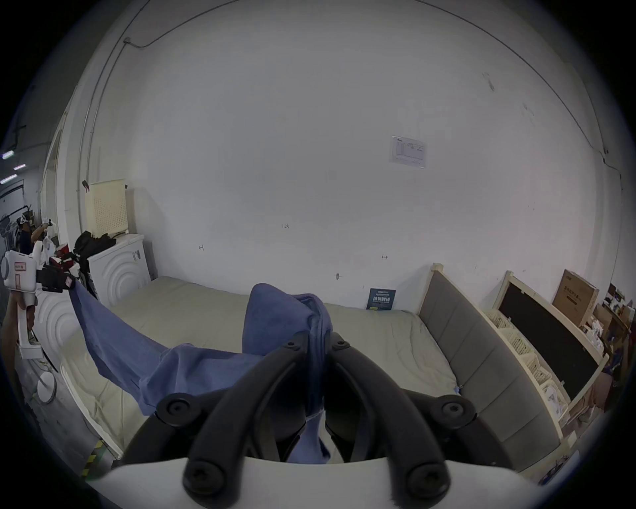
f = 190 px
1. Guess how far the surface at (345, 204) is from the lens.
The surface at (345, 204) sits about 1.025 metres away.
2. Guess how far the surface at (457, 263) is from the lens.
The surface at (457, 263) sits about 1.056 metres away.
3. Guess how far the surface at (197, 236) is from the lens.
The surface at (197, 236) sits about 1.175 metres away.
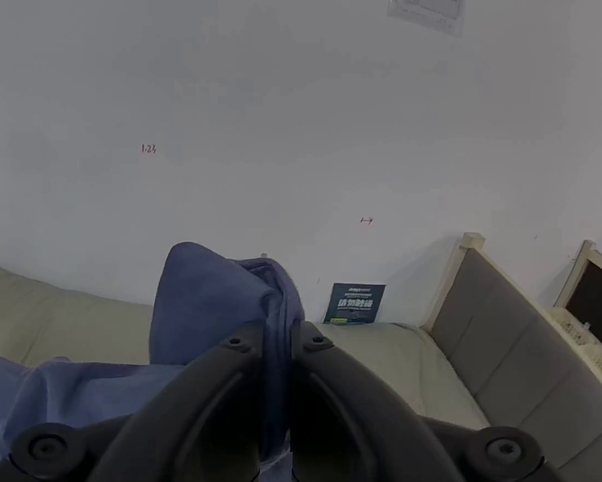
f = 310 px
4. Guess how far the surface at (360, 186) is from the lens.
The surface at (360, 186) sits about 0.823 metres away.
5. Guess how far the surface at (552, 137) is from the lens.
The surface at (552, 137) sits about 0.822 metres away.
6. Guess how far the surface at (455, 64) is from the lens.
The surface at (455, 64) sits about 0.695 metres away.
